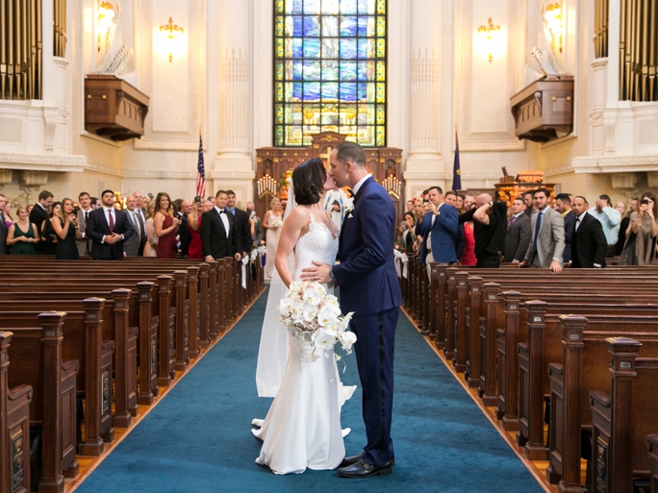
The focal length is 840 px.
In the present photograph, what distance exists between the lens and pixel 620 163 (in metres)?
14.7

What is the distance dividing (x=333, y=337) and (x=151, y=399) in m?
2.37

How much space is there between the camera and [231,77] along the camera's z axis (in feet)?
66.0

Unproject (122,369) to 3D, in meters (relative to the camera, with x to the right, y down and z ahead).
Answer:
(-1.35, 0.81, 5.53)

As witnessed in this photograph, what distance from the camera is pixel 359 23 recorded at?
841 inches

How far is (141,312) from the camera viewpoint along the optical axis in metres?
6.30

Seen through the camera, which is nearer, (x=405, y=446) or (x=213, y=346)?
(x=405, y=446)

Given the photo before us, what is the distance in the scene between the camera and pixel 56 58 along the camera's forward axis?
15.4 meters

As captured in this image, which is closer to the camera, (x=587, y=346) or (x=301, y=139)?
(x=587, y=346)

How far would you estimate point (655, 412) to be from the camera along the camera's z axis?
3.59 metres

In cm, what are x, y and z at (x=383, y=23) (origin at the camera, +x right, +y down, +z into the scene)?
(138, -566, 2128)

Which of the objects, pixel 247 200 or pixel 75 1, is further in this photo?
pixel 247 200

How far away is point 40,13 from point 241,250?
6.70 m

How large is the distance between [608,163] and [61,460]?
12.5 meters

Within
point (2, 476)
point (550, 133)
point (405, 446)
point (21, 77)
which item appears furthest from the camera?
point (550, 133)

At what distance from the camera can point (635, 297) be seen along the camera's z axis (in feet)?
19.9

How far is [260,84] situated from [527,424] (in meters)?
16.7

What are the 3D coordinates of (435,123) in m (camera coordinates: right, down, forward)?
(2.55, -2.95, 20.15)

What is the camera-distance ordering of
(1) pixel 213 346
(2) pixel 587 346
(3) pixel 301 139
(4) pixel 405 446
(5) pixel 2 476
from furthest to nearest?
1. (3) pixel 301 139
2. (1) pixel 213 346
3. (4) pixel 405 446
4. (2) pixel 587 346
5. (5) pixel 2 476

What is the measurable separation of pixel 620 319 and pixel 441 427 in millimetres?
1504

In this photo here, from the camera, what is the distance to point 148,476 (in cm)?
453

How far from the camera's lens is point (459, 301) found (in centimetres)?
757

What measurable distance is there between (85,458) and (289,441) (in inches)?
48.6
